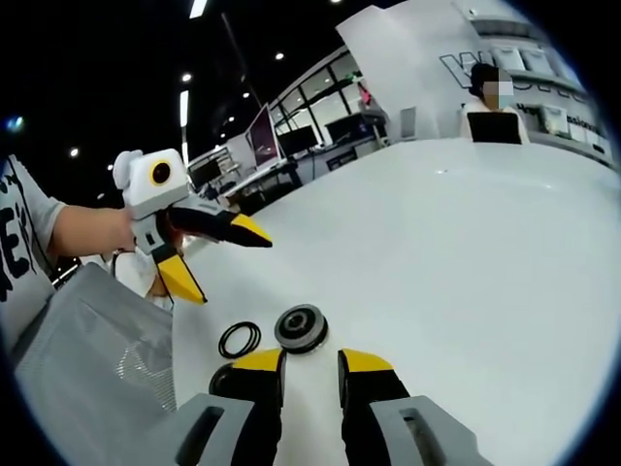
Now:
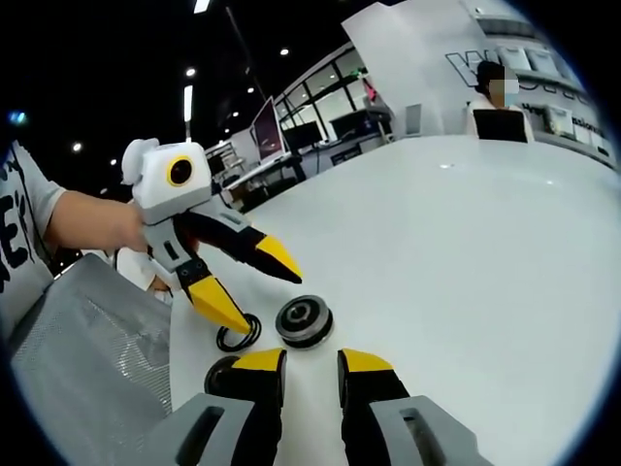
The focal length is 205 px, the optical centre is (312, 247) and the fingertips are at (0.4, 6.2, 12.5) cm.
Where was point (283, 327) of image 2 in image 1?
[282, 335]
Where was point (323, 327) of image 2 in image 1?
[319, 334]
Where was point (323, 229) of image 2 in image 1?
[319, 237]
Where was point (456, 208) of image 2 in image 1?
[450, 214]
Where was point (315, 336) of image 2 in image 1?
[311, 343]
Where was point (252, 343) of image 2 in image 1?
[253, 349]
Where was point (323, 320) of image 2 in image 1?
[319, 328]
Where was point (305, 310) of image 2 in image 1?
[301, 319]
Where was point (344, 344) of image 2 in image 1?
[343, 345]
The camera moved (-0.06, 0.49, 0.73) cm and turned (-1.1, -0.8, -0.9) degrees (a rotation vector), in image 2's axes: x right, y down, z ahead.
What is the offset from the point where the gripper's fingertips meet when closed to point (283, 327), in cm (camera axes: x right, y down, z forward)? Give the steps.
Same point in image 1: (282, 335)
Lens distortion: small
Without the rotation = (282, 335) rotated by (1.1, 0.8, 0.9) degrees = (284, 330)
Parallax in y = 330 - 327 = 3 px, too small to triangulate
Depth ≈ 14.1 cm
Right of the camera ≈ -2.1 cm
Down from the camera ≈ 5.9 cm
Offset = (right, down, depth) - fingertips = (-2.1, 5.9, 14.1) - (0.4, 6.2, 12.5) = (-2.5, -0.3, 1.6) cm
Would closing now pinch that exact spot? no
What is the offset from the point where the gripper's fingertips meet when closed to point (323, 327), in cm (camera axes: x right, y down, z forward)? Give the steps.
Same point in image 1: (319, 334)
Lens distortion: small
Without the rotation = (319, 334) rotated by (1.1, 0.8, 0.9) degrees = (320, 330)
Parallax in x = 320 - 323 = -3 px, too small to triangulate
Depth ≈ 13.5 cm
Right of the camera ≈ 0.8 cm
Down from the camera ≈ 5.6 cm
Offset = (right, down, depth) - fingertips = (0.8, 5.6, 13.5) - (0.4, 6.2, 12.5) = (0.4, -0.6, 1.0) cm
Would closing now pinch that exact spot? maybe
